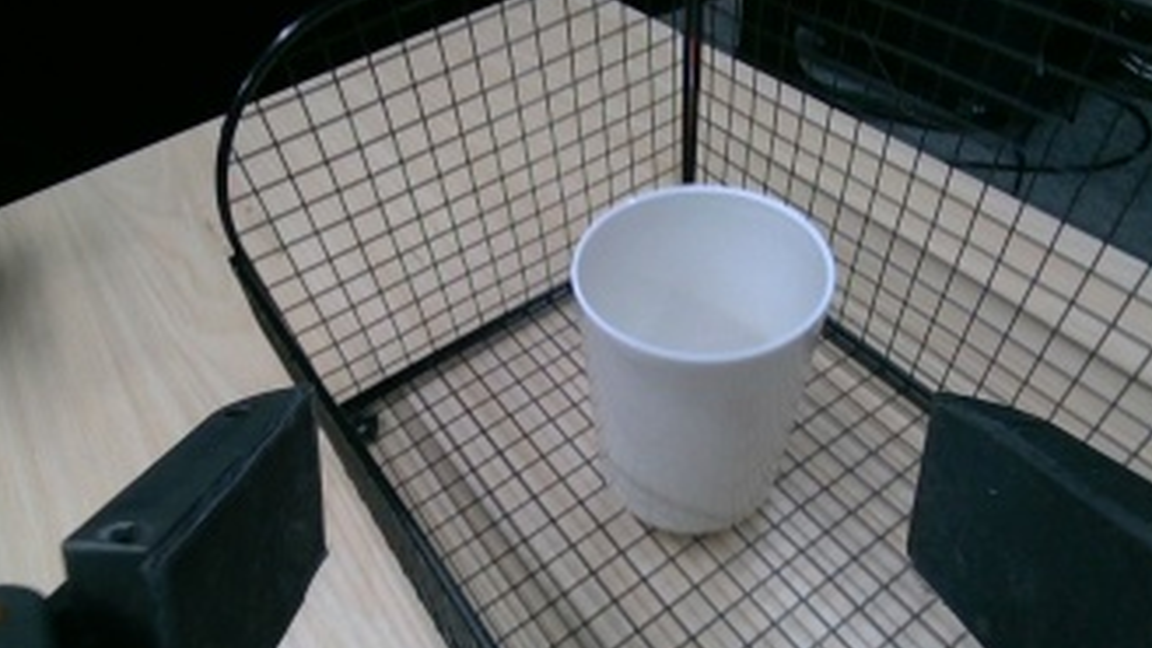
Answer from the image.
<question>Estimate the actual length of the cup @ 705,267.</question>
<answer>11.5cm</answer>
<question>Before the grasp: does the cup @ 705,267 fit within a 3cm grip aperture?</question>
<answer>no</answer>
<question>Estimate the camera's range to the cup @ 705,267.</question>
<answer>26.3cm</answer>
